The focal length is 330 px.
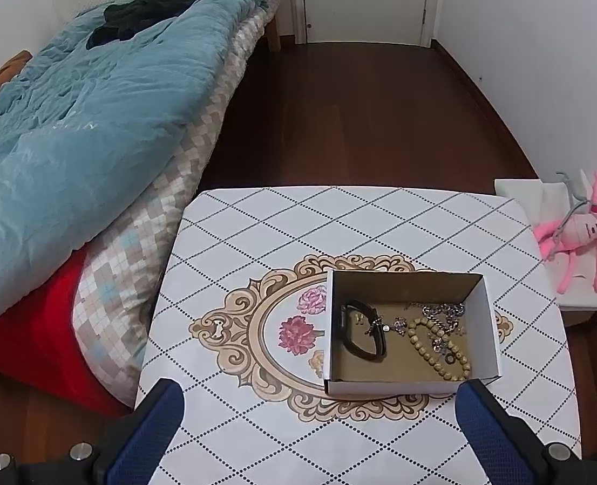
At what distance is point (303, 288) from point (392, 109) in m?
1.303

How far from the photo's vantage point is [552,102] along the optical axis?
84.4 cm

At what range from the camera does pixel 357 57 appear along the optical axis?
1822 millimetres

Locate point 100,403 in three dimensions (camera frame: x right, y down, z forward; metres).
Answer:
(-0.347, 0.260, 0.444)

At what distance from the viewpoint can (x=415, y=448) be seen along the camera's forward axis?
0.286 metres

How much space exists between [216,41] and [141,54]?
0.225 m

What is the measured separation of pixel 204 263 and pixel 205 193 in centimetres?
13.9

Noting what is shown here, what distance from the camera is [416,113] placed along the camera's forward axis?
1414 mm

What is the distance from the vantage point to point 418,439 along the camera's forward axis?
292 millimetres

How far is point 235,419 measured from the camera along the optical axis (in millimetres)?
323

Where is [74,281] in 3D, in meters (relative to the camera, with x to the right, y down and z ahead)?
(-0.318, 0.044, 0.390)

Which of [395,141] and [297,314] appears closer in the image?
[297,314]

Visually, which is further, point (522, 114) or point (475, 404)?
point (522, 114)

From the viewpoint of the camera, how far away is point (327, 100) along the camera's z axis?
1504mm

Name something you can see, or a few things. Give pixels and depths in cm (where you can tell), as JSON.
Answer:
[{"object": "blue quilt", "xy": [56, 134], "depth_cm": 41.3}, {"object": "black band", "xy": [360, 331]}, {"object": "beige bead string", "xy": [439, 350]}, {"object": "pink plush toy", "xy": [578, 231], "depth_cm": 64.9}, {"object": "shallow white cardboard box", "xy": [384, 386], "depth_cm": 28.6}]

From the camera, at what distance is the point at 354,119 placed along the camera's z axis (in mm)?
1392

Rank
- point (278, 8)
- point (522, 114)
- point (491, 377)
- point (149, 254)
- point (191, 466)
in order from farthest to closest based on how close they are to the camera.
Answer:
point (278, 8) → point (522, 114) → point (149, 254) → point (191, 466) → point (491, 377)

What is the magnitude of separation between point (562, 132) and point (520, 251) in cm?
79.6
